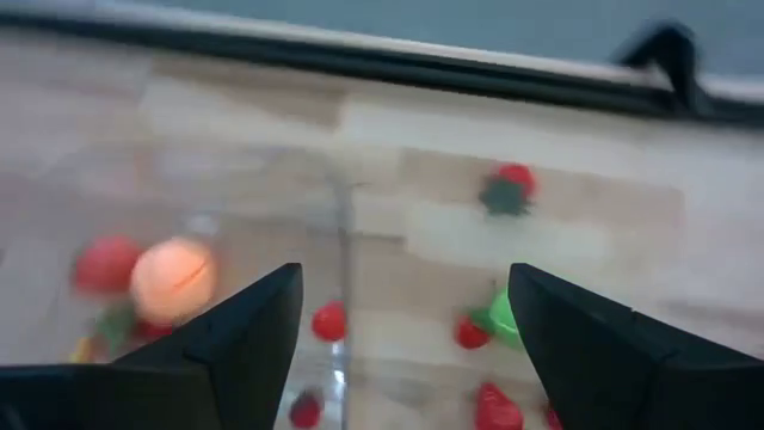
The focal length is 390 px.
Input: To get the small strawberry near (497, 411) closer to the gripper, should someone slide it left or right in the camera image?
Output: left
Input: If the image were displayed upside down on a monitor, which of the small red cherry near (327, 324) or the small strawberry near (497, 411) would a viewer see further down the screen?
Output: the small red cherry
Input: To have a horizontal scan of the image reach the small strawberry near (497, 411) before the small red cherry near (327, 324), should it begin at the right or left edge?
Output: right
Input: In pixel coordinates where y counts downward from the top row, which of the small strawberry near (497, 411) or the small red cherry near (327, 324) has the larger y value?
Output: the small strawberry
